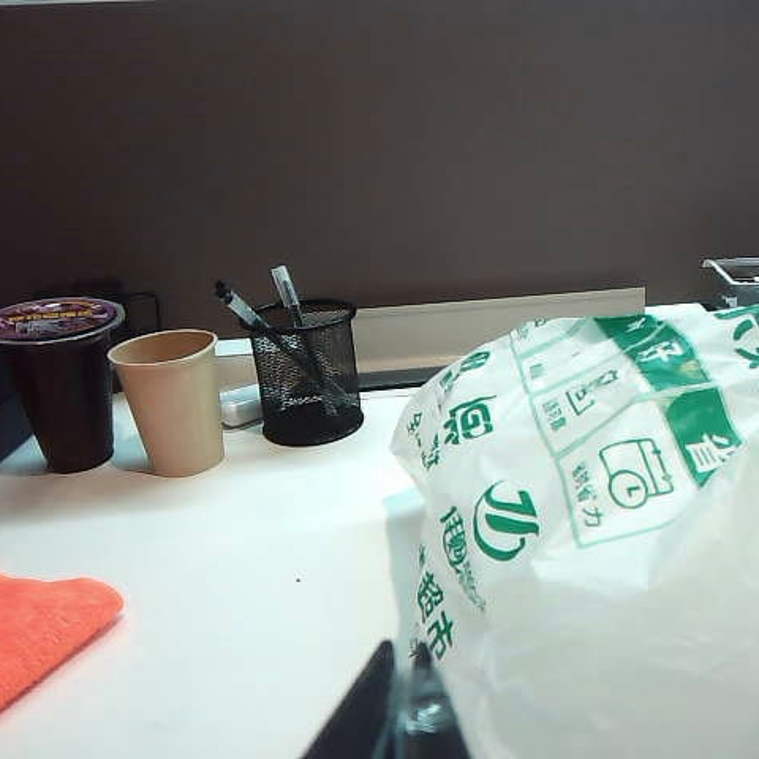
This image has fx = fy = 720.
Input: Fingertips to the bag seen at (x=696, y=524), what's the distance? Tell me briefly.
Output: Around 12.7 centimeters, I'd say.
